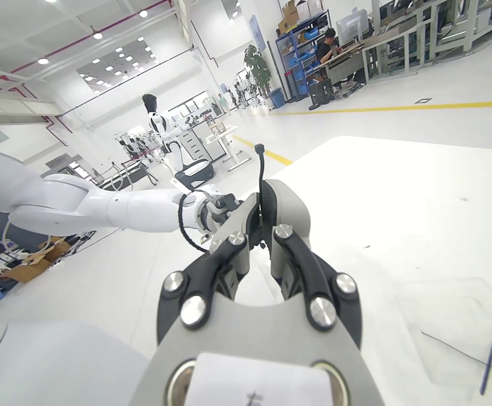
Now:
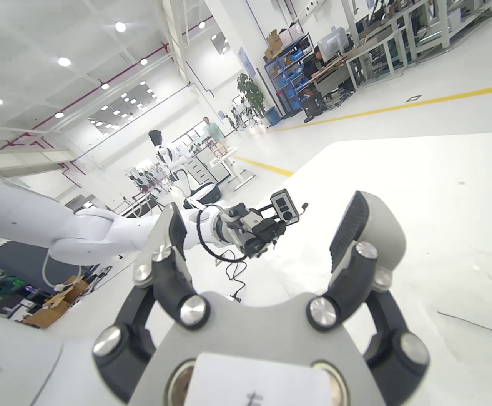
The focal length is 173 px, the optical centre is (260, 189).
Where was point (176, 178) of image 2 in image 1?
[168, 150]
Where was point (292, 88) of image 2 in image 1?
[302, 70]
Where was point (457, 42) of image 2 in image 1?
[480, 46]
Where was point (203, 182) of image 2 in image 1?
[197, 158]
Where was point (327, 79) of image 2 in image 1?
[340, 66]
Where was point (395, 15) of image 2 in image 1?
[422, 5]
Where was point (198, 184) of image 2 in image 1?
[191, 159]
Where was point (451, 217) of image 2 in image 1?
[448, 234]
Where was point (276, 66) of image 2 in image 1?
[289, 42]
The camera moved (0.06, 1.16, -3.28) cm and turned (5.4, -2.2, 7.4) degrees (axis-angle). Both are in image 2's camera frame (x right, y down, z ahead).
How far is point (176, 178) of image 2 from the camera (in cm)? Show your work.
In image 1: (168, 150)
Lens distortion: small
Corrected for the turn = (168, 150) rotated by (-5.4, 2.2, -7.4) degrees = (174, 179)
Shift in x = 174 - 176 = -2 px, too small to triangulate
Depth by eye ≈ 301.5 cm
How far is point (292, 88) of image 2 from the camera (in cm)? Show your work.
In image 1: (302, 70)
Lens distortion: small
Corrected for the turn = (302, 70) rotated by (-5.4, 2.2, -7.4) degrees = (292, 87)
Shift in y = 87 - 88 = -1 px, too small to triangulate
Depth by eye ≈ 448.0 cm
